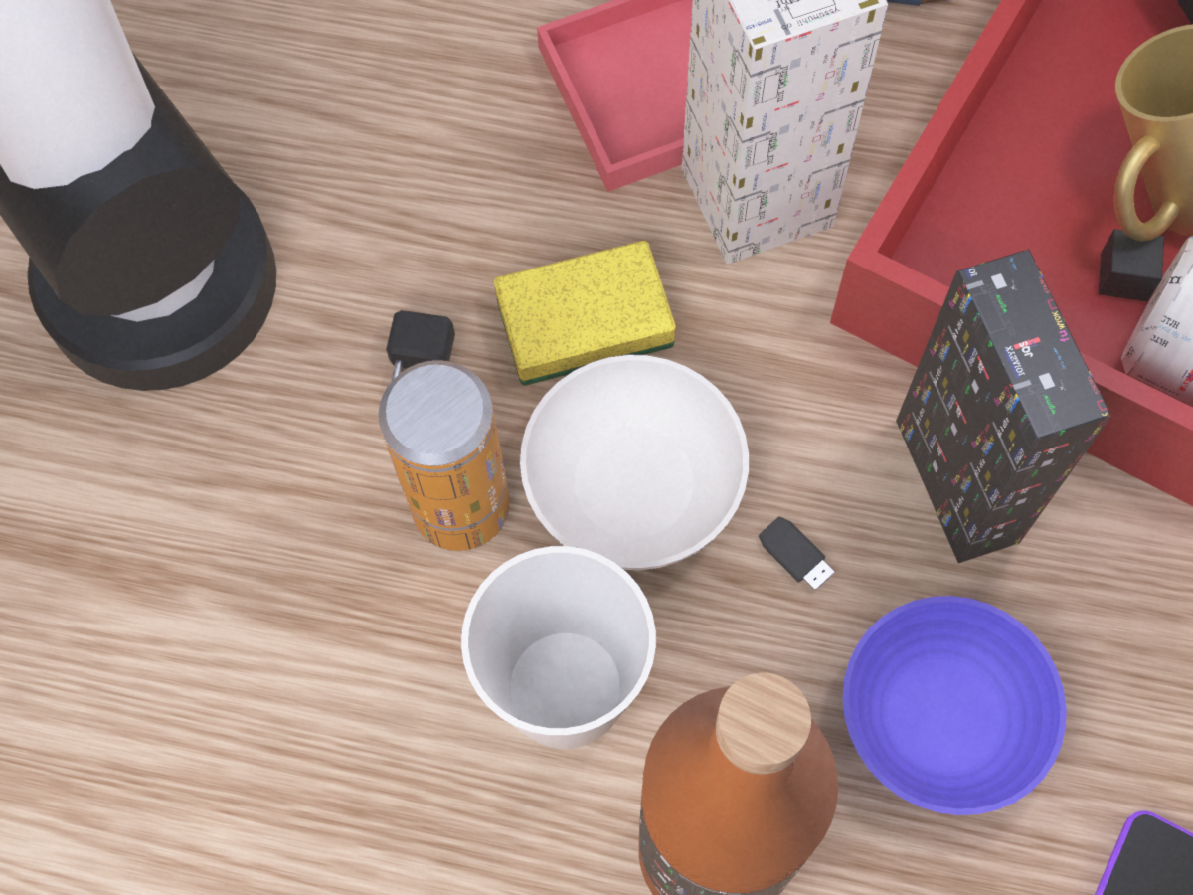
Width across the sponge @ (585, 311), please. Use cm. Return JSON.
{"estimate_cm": 6.0}

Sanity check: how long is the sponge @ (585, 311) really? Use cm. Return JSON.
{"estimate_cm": 8.9}

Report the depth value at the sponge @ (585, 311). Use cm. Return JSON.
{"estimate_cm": 88.7}

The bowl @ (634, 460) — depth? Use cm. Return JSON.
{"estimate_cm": 87.8}

